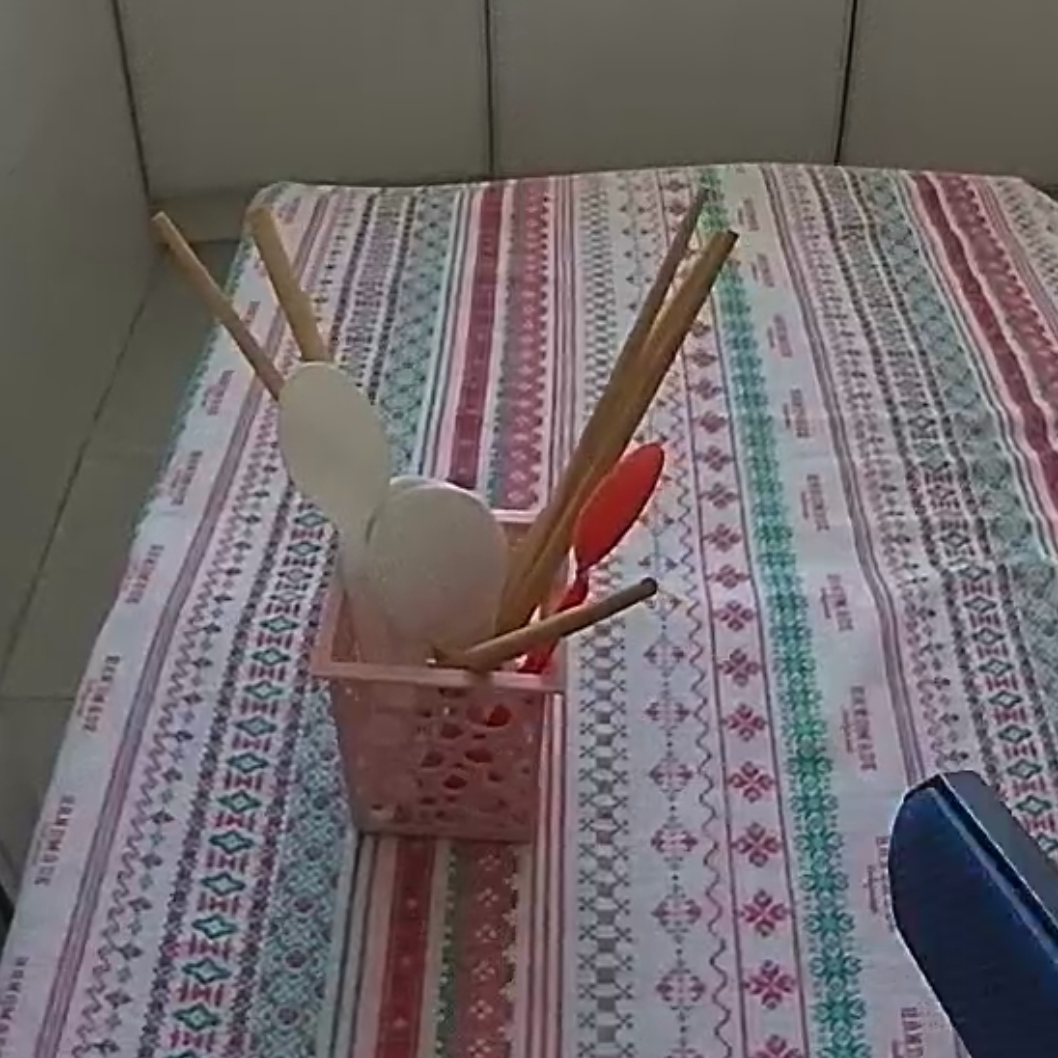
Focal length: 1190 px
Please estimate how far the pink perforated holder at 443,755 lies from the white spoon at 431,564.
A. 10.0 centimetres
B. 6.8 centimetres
B.
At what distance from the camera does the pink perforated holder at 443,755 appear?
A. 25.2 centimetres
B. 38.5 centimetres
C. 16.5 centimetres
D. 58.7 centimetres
B.
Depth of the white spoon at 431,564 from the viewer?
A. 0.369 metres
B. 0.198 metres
A.
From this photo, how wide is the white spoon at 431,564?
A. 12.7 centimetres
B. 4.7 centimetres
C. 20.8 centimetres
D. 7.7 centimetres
B.
